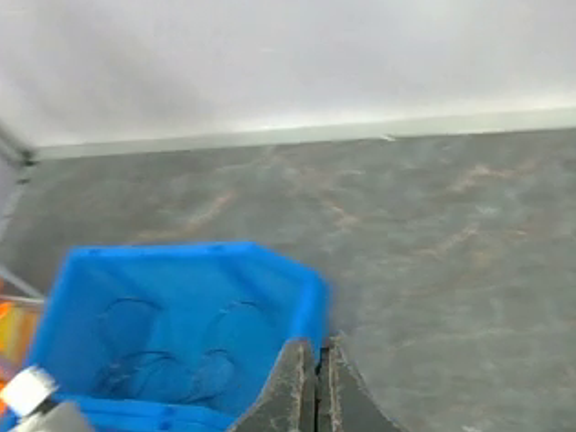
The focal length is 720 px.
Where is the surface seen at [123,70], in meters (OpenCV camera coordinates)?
(-0.182, -0.160, 0.818)

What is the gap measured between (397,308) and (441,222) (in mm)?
91

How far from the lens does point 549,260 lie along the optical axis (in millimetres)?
577

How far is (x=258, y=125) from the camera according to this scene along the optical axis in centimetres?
82.9

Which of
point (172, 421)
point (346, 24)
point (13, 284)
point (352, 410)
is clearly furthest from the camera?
point (13, 284)

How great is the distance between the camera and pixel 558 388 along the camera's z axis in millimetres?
517

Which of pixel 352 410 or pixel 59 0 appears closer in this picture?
pixel 352 410

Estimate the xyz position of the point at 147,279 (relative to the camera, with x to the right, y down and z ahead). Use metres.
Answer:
(-0.131, 0.060, 0.674)

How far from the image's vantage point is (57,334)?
644 millimetres

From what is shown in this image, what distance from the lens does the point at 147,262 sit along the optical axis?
0.640 meters

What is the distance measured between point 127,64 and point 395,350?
0.441 metres

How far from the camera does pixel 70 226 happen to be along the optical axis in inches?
34.71

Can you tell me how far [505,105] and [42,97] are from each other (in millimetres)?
563

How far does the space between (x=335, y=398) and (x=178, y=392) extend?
59.0 cm

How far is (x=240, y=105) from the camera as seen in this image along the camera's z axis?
2.664 ft

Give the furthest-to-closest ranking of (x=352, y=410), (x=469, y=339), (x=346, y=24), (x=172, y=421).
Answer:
(x=346, y=24) → (x=469, y=339) → (x=172, y=421) → (x=352, y=410)

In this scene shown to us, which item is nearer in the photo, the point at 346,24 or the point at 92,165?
the point at 346,24

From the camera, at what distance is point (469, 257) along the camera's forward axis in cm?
61.2

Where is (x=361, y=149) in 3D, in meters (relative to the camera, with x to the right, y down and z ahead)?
(0.076, -0.067, 0.737)

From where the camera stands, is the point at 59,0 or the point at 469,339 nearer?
the point at 469,339

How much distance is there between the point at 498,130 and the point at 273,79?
23.7 cm

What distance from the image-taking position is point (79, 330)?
664 millimetres

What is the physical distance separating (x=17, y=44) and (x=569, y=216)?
24.58 inches
